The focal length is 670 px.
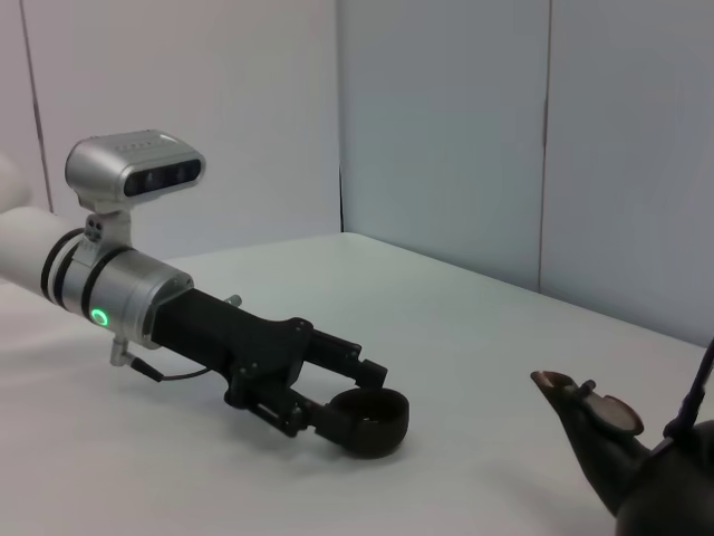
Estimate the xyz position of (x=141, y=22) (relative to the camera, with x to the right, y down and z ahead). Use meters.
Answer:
(-0.263, -0.291, 0.804)

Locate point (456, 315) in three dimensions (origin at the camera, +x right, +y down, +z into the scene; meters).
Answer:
(0.091, 0.045, 0.661)

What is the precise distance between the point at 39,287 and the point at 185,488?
166 millimetres

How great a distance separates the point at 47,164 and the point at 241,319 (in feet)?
1.605

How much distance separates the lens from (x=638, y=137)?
1.958 ft

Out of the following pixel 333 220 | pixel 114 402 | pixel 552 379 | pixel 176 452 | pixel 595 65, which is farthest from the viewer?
pixel 333 220

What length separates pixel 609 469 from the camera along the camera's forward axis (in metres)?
0.248

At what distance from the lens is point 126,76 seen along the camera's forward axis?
809 millimetres

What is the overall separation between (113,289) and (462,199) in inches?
18.66

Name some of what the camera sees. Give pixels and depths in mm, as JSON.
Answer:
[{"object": "teacup", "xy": [375, 420], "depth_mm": 422}, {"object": "spout", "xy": [580, 402], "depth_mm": 255}]

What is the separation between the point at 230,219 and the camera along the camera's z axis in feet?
3.037

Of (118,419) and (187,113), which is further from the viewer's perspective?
(187,113)

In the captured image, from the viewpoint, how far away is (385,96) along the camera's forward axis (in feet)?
2.901

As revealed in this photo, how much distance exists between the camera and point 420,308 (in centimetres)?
68.2

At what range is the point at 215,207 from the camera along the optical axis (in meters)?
0.910

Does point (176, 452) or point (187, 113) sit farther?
point (187, 113)

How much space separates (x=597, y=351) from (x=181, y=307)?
13.53 inches

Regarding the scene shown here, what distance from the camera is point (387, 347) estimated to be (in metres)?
0.585
